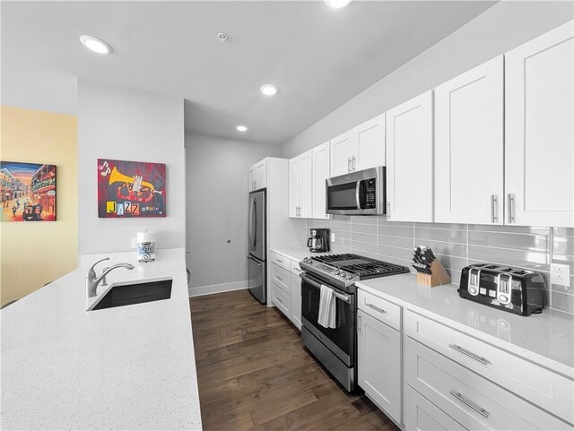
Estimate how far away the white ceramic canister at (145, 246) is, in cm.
220.5
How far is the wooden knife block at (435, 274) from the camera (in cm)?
171.7
